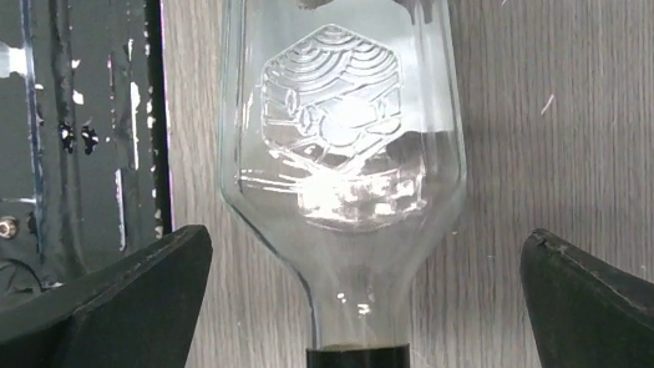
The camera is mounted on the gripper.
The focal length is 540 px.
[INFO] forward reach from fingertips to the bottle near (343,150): 0.5 inches
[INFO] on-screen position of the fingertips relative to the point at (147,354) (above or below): above
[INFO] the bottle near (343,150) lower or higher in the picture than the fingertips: higher
